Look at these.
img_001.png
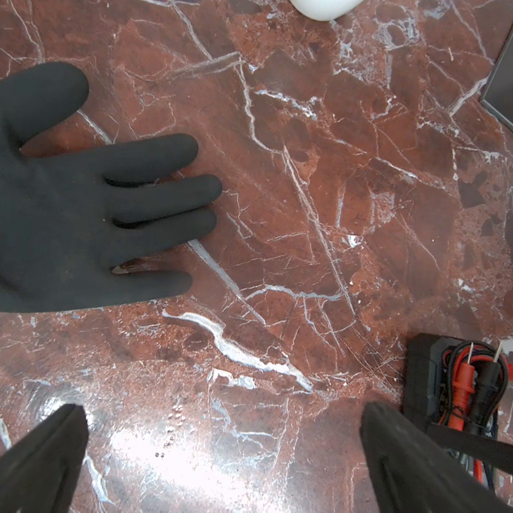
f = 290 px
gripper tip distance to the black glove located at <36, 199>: 15.1 cm
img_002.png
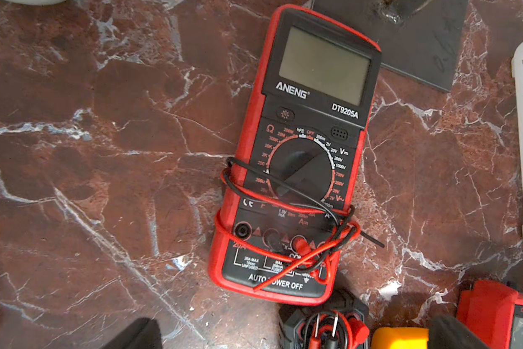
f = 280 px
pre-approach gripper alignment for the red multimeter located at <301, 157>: right: 0.6 cm, up: 1.1 cm
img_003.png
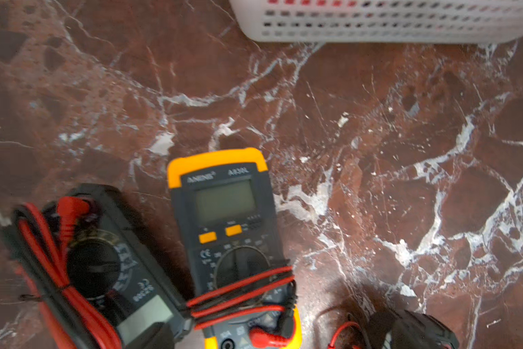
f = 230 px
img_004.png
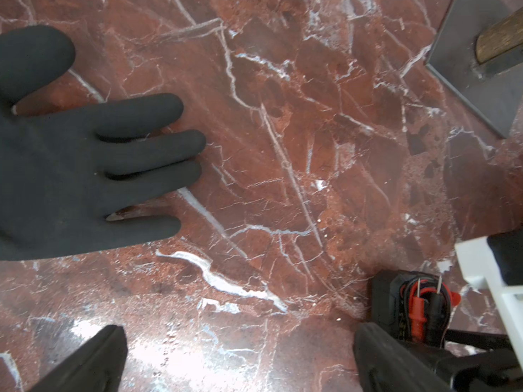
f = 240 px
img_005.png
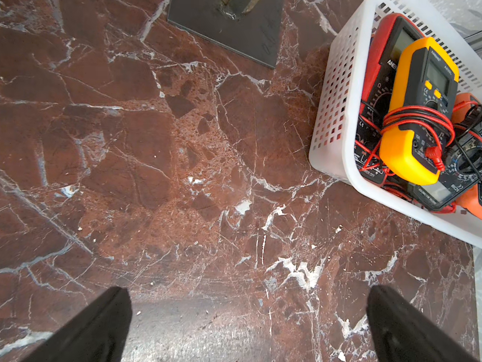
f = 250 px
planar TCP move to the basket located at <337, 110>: right: 10.5 cm, up: 0.2 cm
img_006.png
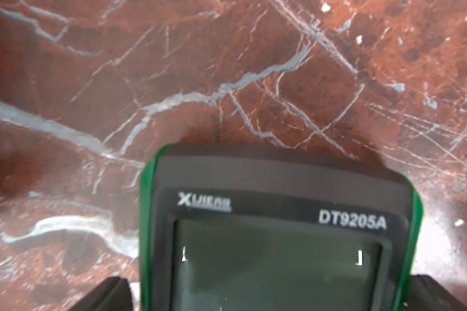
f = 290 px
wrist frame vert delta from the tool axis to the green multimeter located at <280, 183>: up: 3.7 cm
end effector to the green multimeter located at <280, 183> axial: 0.6 cm
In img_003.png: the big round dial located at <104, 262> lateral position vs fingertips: left: 11.5 cm
